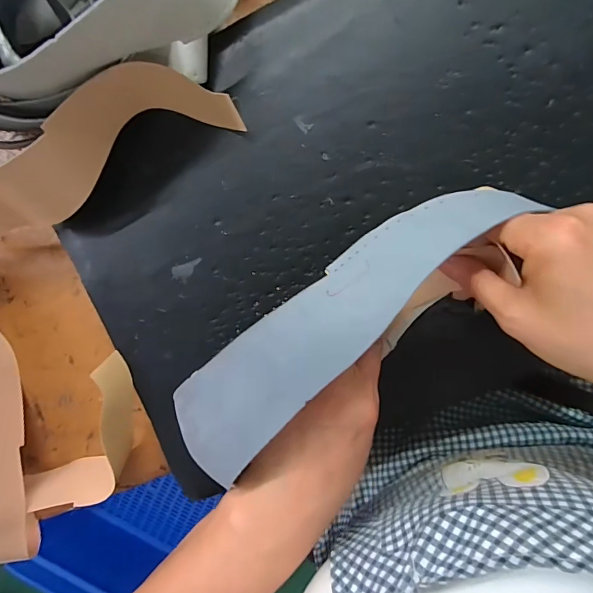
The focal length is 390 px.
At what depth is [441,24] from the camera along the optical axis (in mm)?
260

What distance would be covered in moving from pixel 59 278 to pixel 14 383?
102 mm

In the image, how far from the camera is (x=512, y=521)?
182 mm

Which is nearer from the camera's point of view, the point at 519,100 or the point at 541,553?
the point at 541,553

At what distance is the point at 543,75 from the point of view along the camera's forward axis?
0.26m

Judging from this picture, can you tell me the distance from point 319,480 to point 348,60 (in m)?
0.27

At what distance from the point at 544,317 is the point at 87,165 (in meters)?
0.30

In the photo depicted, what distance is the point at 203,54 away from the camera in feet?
0.88

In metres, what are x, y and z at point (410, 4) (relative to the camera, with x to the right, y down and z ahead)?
(0.076, -0.194, 0.260)

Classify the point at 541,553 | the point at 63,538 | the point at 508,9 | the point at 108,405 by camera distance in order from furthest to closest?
the point at 63,538 → the point at 108,405 → the point at 508,9 → the point at 541,553

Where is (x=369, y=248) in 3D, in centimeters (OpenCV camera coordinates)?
(4.2, -2.8, 22.6)

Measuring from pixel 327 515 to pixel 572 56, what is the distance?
0.33 metres

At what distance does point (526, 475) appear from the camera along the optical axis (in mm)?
223

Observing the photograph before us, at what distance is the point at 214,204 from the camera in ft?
0.97

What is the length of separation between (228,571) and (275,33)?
35.1 cm

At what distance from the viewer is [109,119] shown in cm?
26.1

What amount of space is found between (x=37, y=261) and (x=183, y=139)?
169 millimetres

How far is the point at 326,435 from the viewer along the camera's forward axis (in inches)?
9.15

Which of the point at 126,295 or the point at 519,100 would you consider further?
the point at 126,295

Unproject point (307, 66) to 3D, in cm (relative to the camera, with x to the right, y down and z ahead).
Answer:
(0.7, -16.2, 27.5)

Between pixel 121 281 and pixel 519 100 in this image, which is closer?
pixel 519 100

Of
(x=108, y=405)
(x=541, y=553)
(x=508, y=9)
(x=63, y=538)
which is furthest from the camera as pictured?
(x=63, y=538)

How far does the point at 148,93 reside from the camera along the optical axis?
10.27 inches
